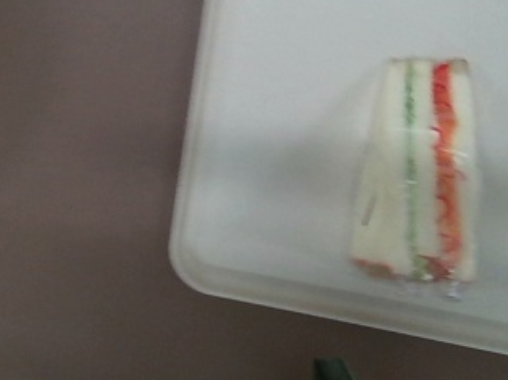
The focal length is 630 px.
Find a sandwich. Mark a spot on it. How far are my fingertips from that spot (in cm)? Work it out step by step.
Where the fingertips would meet: at (133, 364), depth: about 16.3 cm
Sandwich: at (418, 173), depth: about 40.9 cm
Forward = object depth - fingertip depth = 40.9 - 16.3 = 24.6 cm
Right of the fingertips: about 16.8 cm
Down from the fingertips: about -4.7 cm
Distance = sqrt(forward^2 + right^2 + down^2) = sqrt(24.6^2 + 16.8^2 + (-4.7)^2) = 30.2 cm
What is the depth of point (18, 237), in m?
0.473
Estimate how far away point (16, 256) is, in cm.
47.7
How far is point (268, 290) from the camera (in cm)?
44.7
